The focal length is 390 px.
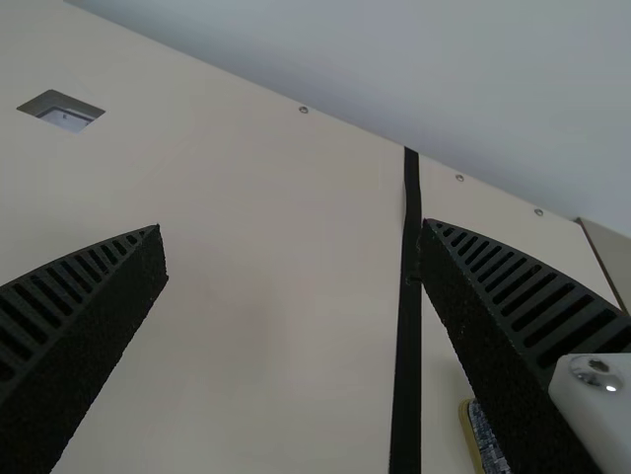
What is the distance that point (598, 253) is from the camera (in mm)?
580

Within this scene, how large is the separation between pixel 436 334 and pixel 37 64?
51.9cm

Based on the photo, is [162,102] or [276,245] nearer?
[276,245]

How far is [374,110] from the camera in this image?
606 mm

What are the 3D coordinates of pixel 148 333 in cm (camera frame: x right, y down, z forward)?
(-12.0, 6.9, 27.4)

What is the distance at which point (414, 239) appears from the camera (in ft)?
1.468

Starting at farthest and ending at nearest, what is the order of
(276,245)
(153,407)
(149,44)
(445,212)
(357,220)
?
(149,44) > (445,212) > (357,220) > (276,245) > (153,407)

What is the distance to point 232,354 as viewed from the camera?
0.285 meters

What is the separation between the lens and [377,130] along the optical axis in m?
0.624

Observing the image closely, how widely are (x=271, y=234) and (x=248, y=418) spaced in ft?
0.562

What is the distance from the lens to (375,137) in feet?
1.901

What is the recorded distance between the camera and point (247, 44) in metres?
0.579

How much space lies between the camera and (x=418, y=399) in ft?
1.018

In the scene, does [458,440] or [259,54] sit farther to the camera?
[259,54]

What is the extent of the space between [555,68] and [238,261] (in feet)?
1.671

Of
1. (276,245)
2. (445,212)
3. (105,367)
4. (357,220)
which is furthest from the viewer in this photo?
(445,212)

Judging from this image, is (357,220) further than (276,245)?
Yes

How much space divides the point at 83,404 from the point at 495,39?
60.9 cm

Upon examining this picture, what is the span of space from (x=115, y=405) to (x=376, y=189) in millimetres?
361

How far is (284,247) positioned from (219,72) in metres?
0.329

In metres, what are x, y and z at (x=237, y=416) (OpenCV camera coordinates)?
(-0.053, 0.120, 0.257)

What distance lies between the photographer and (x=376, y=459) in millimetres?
268

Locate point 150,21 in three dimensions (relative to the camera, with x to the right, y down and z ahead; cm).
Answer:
(-25.1, -32.5, 58.0)
